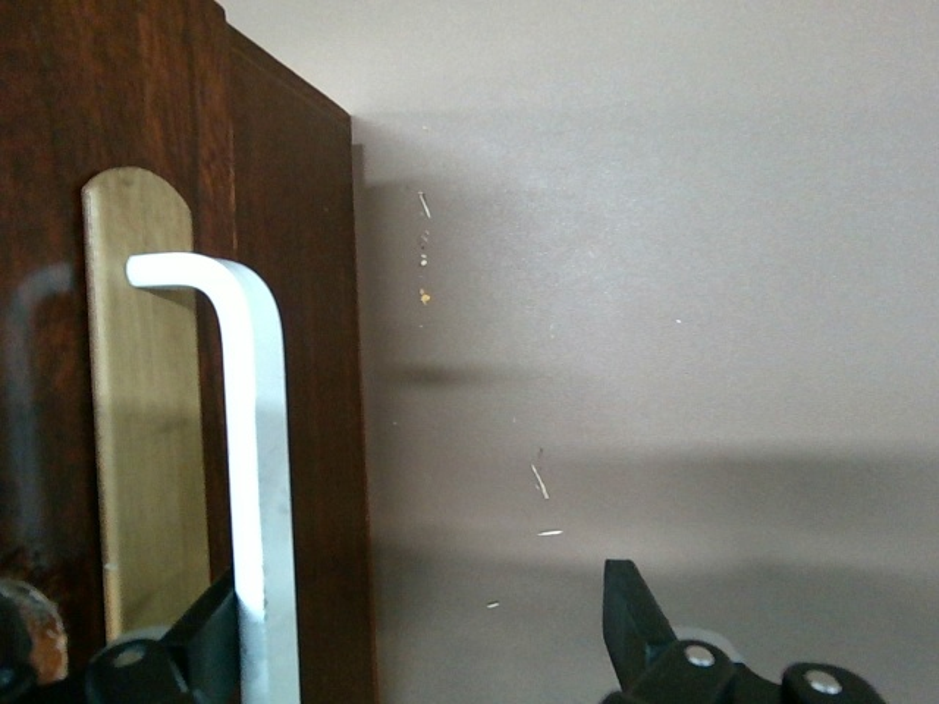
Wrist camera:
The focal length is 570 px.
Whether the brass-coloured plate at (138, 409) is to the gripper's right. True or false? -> false
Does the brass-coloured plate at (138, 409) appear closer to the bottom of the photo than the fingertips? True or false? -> false
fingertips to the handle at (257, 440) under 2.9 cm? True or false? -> false
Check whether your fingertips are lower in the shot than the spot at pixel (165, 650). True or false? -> false
